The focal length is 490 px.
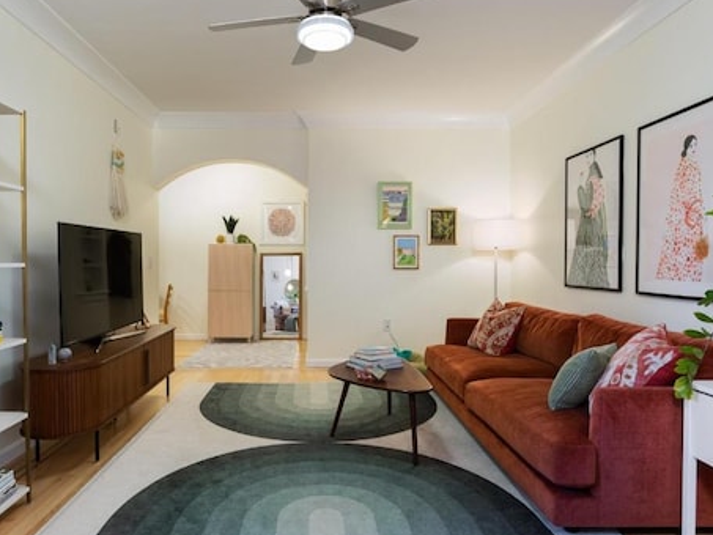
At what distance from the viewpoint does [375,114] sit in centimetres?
518

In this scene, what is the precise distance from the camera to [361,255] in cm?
531

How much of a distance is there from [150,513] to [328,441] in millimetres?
1264

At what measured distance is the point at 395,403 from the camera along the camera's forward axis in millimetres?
4094

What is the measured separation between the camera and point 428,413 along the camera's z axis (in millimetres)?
3885

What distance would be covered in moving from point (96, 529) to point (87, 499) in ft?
1.10

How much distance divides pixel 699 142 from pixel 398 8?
1.85 m

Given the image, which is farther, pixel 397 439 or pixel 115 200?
pixel 115 200

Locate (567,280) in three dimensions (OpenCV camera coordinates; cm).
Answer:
(174, 11, 417)

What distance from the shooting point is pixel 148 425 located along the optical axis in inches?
136

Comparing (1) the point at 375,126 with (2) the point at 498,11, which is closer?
(2) the point at 498,11

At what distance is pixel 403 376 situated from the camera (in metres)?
3.18

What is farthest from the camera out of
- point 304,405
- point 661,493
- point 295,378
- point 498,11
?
point 295,378

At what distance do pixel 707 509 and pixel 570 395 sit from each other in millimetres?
661

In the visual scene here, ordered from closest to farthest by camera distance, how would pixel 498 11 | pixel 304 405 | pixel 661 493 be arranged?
1. pixel 661 493
2. pixel 498 11
3. pixel 304 405

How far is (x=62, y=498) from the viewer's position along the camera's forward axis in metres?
2.40

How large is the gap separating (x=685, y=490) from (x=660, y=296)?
4.22ft

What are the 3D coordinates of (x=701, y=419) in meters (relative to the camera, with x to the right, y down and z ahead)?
(1.36, 0.60, 2.03)

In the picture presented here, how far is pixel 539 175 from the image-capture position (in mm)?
4724

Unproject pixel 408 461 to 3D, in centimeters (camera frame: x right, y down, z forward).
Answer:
(30, 116, 293)

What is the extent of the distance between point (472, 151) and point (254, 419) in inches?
143

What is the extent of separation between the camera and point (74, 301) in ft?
9.63

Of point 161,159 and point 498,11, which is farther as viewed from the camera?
point 161,159
